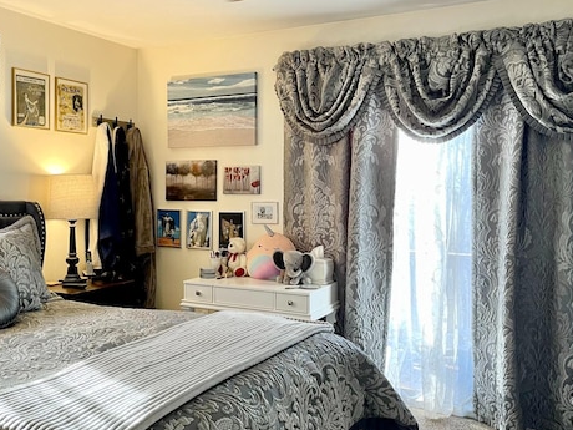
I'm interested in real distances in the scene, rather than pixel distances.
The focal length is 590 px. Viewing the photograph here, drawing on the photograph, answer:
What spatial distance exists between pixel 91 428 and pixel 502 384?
2656 millimetres

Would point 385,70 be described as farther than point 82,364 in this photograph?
Yes

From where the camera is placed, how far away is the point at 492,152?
3506 millimetres

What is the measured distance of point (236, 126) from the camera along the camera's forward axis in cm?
425

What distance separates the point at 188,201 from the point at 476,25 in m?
2.32

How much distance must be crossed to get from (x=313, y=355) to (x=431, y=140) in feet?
5.93

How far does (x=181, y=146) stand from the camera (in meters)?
4.48

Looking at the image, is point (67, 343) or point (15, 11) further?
point (15, 11)

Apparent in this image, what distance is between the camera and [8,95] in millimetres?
3546

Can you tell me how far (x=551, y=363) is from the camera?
11.3 ft

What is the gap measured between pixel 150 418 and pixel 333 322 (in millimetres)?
2519

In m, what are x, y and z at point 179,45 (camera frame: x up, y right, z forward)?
(1.30, -0.82, 4.48)

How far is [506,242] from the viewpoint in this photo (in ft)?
11.2

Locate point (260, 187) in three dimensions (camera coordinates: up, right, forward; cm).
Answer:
(20, -18, 422)

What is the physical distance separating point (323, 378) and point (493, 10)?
2.47m

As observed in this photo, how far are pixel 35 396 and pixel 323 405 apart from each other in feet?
3.29

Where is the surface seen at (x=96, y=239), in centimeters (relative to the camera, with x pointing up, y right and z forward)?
(-18, -139, 426)

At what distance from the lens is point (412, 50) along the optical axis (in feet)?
11.9

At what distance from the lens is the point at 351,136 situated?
3.85m

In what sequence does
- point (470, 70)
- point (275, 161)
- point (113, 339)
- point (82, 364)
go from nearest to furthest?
point (82, 364), point (113, 339), point (470, 70), point (275, 161)

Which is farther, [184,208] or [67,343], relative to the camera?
[184,208]

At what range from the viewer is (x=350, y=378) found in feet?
7.93

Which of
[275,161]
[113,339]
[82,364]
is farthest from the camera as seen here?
[275,161]
